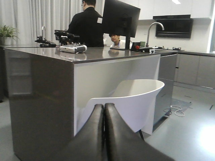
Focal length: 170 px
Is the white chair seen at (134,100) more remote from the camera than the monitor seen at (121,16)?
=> no
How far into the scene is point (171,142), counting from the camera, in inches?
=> 71.0 inches
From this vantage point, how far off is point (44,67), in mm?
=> 956 millimetres
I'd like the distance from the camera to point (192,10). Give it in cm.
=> 415.6 centimetres
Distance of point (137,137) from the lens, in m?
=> 0.075 metres
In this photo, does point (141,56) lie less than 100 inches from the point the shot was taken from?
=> yes
